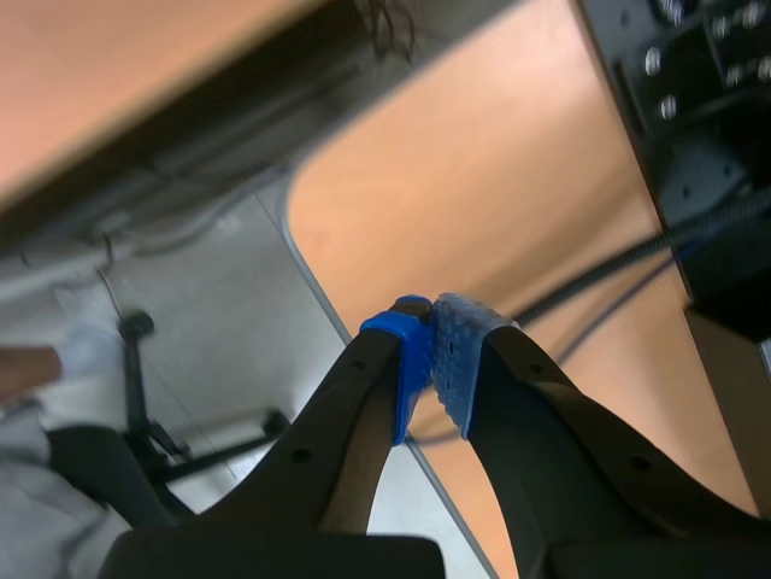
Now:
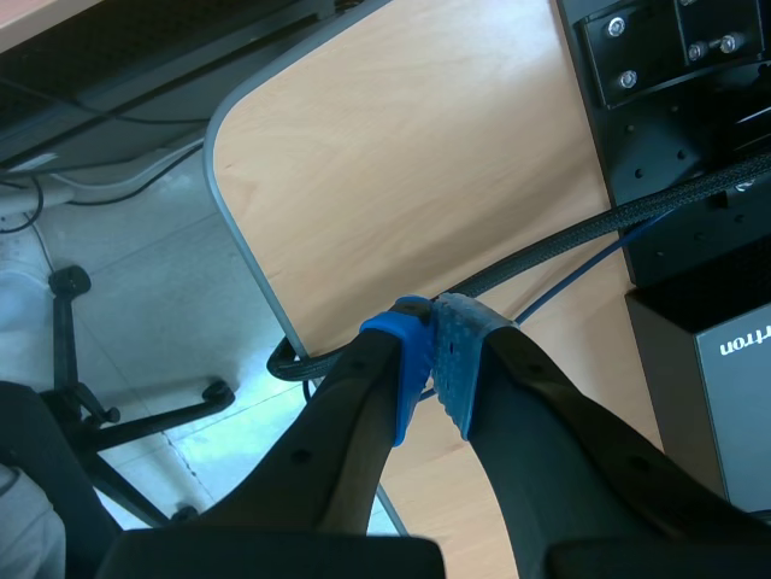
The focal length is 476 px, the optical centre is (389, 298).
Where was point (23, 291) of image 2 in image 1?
[96, 338]
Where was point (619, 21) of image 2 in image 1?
[655, 61]
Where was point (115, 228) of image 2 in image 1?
[175, 273]
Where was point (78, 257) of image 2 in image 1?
[143, 303]
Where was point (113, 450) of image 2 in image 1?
[181, 484]
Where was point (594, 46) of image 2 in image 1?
[632, 81]
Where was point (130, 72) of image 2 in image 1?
[198, 138]
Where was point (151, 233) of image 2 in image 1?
[207, 275]
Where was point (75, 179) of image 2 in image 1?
[138, 231]
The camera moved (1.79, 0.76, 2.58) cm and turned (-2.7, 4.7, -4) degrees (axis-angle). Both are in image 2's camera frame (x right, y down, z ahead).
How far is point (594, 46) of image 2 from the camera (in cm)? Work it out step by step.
In image 1: (632, 81)
Lens distortion: small
With the camera's turn undone = (632, 81) rotated by (2.7, -4.7, 4) degrees = (604, 78)
Parallax in y = 78 - 46 = 32 px
Pixels from centre = 78 - 298 = -220 px
Depth = (focal length × move down - pixels from centre × move ahead) / parallax = (476 × 0.76 - (-220) × 2.58) / 32 = (361.76 - (-567.6)) / 32 = 929.36 / 32 = 29.0 cm
